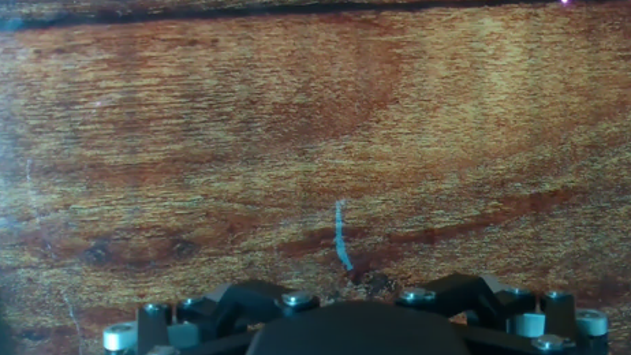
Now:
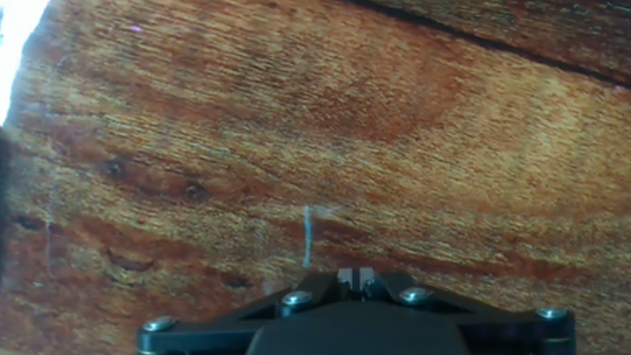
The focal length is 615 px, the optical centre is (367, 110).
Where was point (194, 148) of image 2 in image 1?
[167, 206]
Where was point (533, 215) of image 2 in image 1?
[511, 153]
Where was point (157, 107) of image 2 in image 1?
[117, 180]
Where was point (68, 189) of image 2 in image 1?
[62, 288]
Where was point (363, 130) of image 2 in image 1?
[323, 131]
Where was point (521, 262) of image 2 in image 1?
[516, 202]
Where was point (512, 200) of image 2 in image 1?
[487, 146]
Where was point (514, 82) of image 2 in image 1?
[450, 34]
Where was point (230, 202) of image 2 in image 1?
[220, 246]
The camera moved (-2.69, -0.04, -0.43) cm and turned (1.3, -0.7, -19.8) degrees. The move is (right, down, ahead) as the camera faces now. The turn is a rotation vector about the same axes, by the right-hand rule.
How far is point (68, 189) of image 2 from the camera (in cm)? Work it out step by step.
Match in image 1: (62, 288)
Lens distortion: small
With the camera's turn undone = (62, 288) rotated by (-1.3, 0.7, 19.8) degrees = (25, 189)
Parallax in x = 25 - 68 = -43 px
Pixels from centre = 25 - 367 = -342 px
Depth = (focal length * move right - pixels from centre * move ahead) / parallax = (615 * (-2.69) - (-342) * (-0.43)) / (-43) = (-1654.35 - 147.06) / (-43) = -1801.41 / (-43) = 41.9 cm
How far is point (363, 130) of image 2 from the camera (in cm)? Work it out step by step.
Match in image 1: (323, 131)
Lens distortion: small
With the camera's turn undone = (323, 131) rotated by (-1.3, 0.7, 19.8) degrees = (323, 130)
Parallax in x = 323 - 363 = -40 px
Pixels from centre = 323 - 367 = -44 px
Depth = (focal length * move right - pixels from centre * move ahead) / parallax = (615 * (-2.69) - (-44) * (-0.43)) / (-40) = (-1654.35 - 18.92) / (-40) = -1673.27 / (-40) = 41.8 cm
